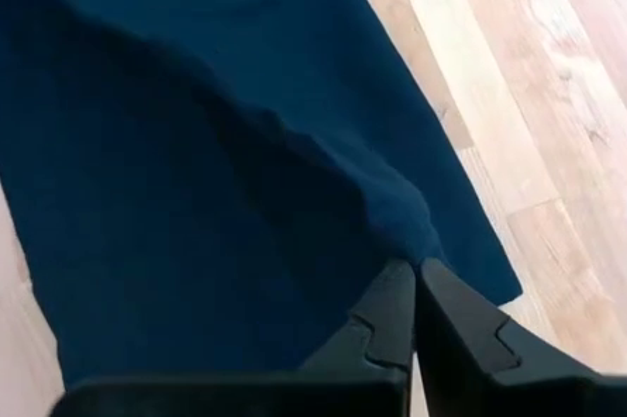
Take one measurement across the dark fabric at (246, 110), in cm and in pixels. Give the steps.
Real span ≈ 22.9 cm
Endpoints: (6, 191), (399, 59)
Span in pixels = √((399 − 6)² + (191 − 59)²) = 415 px
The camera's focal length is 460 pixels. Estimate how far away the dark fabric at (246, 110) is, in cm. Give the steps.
Distance from the camera = focal length × real span ÷ span in pixels = 460 × 22.9 ÷ 415 = 25.4 cm
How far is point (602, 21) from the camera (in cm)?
37.5
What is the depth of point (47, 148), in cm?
23.2
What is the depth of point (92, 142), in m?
0.238
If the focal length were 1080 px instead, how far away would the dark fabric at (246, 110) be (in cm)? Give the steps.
Distance from the camera = focal length × real span ÷ span in pixels = 1080 × 22.9 ÷ 415 = 59.6 cm
